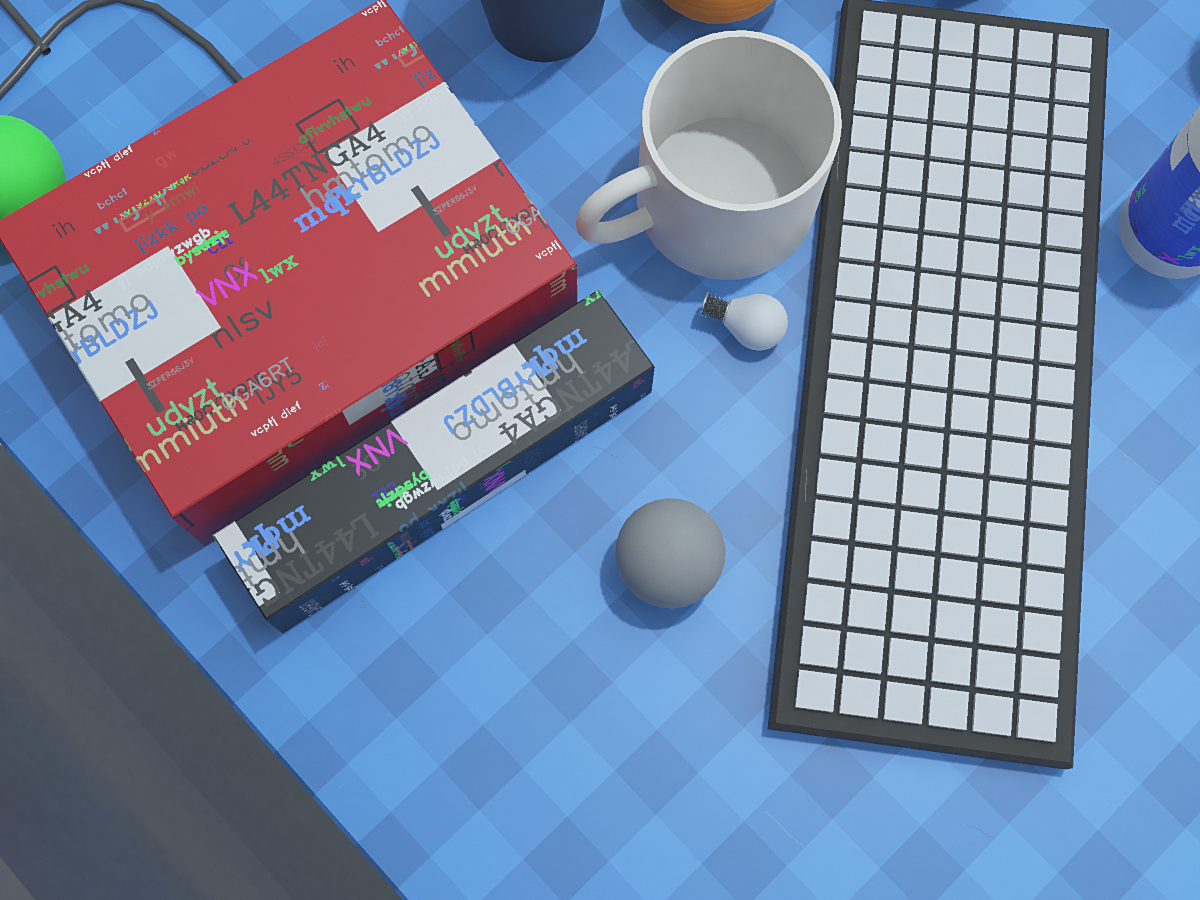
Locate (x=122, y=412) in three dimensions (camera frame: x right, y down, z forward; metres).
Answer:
(-0.201, -0.016, 0.643)

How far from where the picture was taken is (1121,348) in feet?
2.348

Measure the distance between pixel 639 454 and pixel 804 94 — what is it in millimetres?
179

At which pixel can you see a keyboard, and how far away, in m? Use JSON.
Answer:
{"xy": [947, 390], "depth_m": 0.695}

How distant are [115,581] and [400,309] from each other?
648 millimetres

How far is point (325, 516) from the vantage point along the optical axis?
2.138 ft

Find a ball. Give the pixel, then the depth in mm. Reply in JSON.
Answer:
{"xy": [670, 553], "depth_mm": 640}

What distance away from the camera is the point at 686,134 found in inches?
29.11

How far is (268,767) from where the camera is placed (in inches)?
43.84

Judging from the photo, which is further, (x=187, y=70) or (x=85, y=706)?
(x=187, y=70)

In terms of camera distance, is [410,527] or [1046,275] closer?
[410,527]

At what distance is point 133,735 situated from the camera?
0.753m

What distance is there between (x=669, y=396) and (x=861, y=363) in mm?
89

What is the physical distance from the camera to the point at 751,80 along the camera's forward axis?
706 mm

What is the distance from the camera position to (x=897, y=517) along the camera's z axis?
0.679m

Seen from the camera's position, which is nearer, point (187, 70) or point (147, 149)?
point (147, 149)

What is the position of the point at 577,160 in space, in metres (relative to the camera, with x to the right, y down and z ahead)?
(-0.011, -0.140, 0.740)

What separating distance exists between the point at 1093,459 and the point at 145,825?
444 millimetres

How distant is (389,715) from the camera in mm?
668
